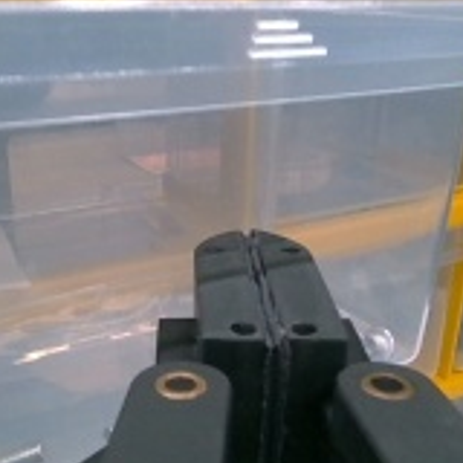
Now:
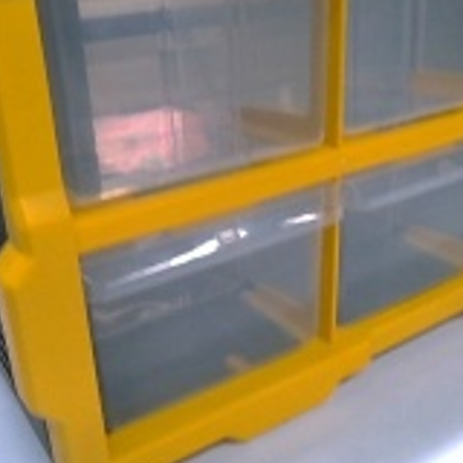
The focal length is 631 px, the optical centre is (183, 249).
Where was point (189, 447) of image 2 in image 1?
out of view
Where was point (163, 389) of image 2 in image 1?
out of view
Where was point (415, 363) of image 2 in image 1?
out of view
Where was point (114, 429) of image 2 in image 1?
out of view
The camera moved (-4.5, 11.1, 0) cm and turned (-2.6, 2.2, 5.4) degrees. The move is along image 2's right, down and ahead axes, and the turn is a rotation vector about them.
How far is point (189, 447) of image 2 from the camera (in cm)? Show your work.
In image 1: out of view, so can't triangulate
Estimated depth ≈ 25.5 cm
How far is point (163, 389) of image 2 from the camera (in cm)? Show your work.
In image 1: out of view, so can't triangulate
Estimated depth ≈ 25.8 cm
